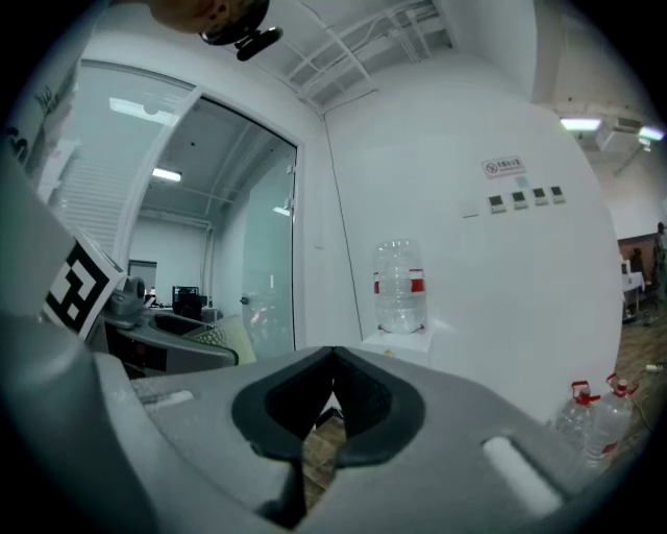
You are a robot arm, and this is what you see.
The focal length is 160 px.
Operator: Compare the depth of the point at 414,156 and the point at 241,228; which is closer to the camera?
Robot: The point at 414,156.
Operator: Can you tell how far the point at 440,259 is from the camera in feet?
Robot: 2.5 feet.
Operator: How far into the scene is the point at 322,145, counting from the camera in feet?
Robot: 4.7 feet.
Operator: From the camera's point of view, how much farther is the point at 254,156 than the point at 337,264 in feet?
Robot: 3.6 feet.
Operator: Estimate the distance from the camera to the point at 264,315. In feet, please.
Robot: 4.1 feet.
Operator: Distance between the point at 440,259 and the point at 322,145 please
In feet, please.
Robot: 5.2 feet.
